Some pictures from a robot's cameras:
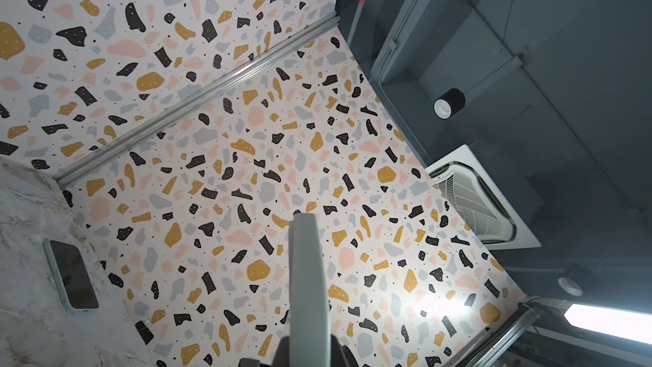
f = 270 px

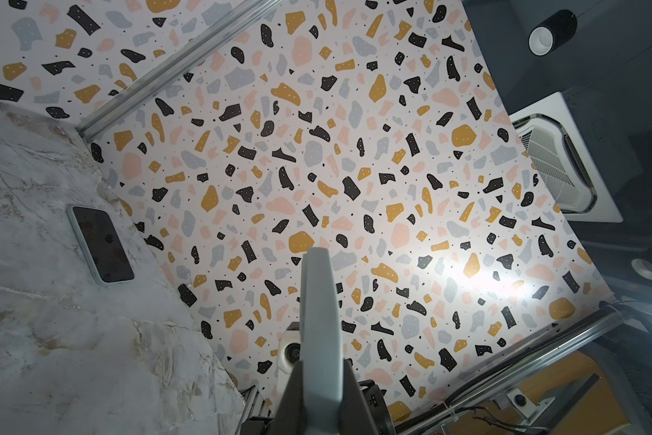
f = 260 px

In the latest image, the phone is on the left.
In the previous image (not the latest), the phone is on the left.
